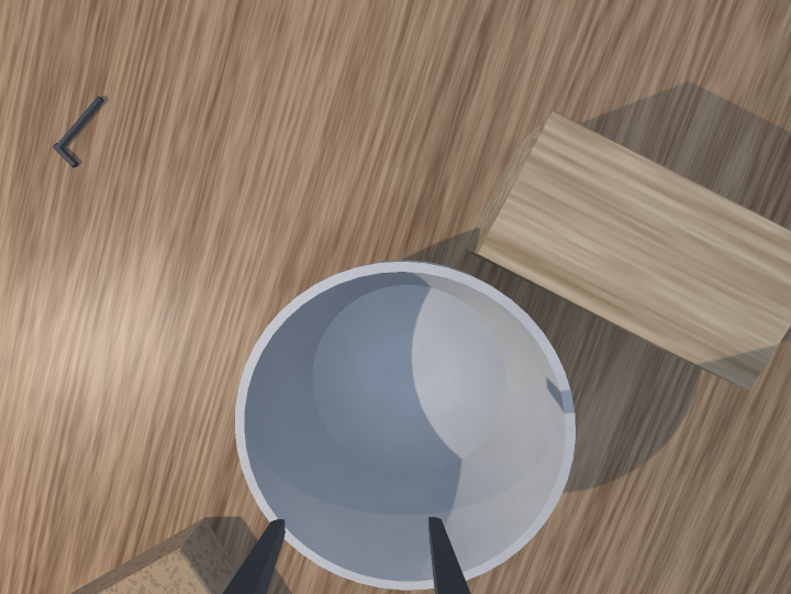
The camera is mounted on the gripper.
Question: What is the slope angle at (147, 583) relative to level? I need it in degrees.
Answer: 0°.

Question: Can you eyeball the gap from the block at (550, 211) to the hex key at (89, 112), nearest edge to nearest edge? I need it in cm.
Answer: 17.5 cm.

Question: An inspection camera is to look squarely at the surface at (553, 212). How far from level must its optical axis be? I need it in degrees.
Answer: 90°.

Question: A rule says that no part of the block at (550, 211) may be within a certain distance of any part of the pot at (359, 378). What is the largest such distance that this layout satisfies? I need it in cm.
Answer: 0.7 cm.

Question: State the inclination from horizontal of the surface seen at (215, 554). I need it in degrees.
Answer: 90°.

